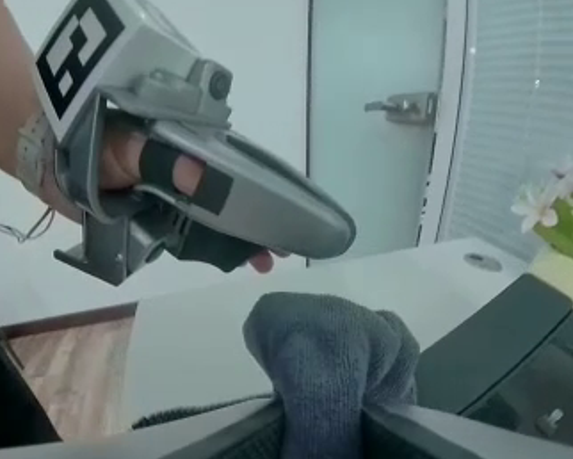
Depth reading at the cloth seen at <326, 360>?
(A) 9.2 centimeters
(B) 3.6 centimeters
(C) 5.8 centimeters
(A)
Taking pixel <346, 362> as the closer one, how much farther is pixel <330, 41>?
(A) 155.4 centimeters
(B) 95.5 centimeters
(B)
Let me know the depth of pixel <467, 399>.
(A) 6.4 centimeters
(B) 10.9 centimeters
(C) 3.8 centimeters
(D) 18.5 centimeters
(B)
Camera distance of pixel <278, 18>?
(A) 34.9 centimeters
(B) 116.6 centimeters
(C) 52.2 centimeters
(D) 78.0 centimeters
(B)
What's the camera depth reading for pixel <454, 237>?
(A) 23.5 centimeters
(B) 56.2 centimeters
(C) 86.8 centimeters
(D) 36.3 centimeters
(B)
Could you work out the distance between pixel <346, 362> and pixel <467, 399>?
(A) 4.7 centimeters
(B) 8.8 centimeters
(B)
What depth does the camera see pixel <371, 32> at?
(A) 76.1 centimeters
(B) 106.7 centimeters
(C) 149.6 centimeters
(A)
If I'm looking through this camera, how far away is pixel <465, 182>?
(A) 128.9 centimeters
(B) 32.9 centimeters
(C) 51.9 centimeters
(D) 81.7 centimeters
(C)
